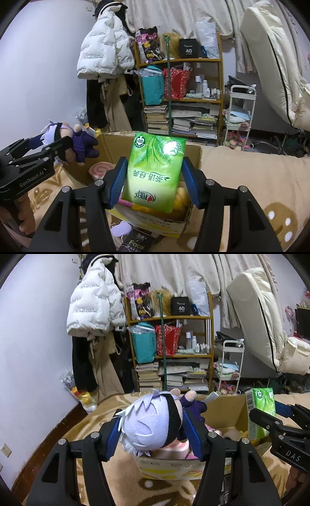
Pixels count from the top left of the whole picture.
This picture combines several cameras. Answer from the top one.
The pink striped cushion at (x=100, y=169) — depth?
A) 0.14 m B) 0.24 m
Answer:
B
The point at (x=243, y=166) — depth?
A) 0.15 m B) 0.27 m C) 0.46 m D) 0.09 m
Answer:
B
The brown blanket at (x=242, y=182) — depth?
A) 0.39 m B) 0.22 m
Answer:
B
